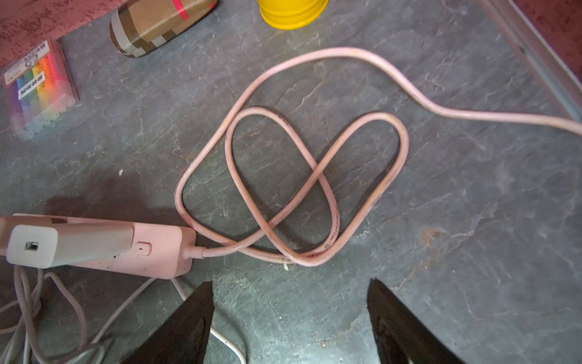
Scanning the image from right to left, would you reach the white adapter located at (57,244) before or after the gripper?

After

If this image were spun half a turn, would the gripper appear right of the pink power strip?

No

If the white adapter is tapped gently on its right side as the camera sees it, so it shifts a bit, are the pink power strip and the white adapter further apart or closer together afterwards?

Further apart

